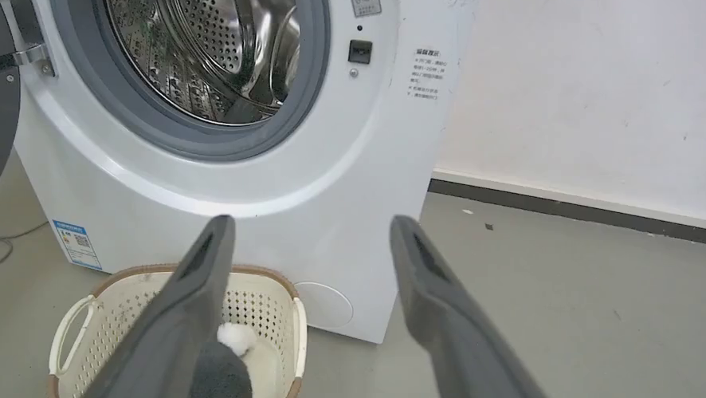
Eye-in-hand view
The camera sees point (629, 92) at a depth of eighty-six centimetres.
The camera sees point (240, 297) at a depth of fifty-nine centimetres.
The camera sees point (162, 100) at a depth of fifty-six centimetres.
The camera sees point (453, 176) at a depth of one hundred two centimetres.
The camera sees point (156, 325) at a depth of seven centimetres.
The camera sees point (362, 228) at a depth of fifty-one centimetres.
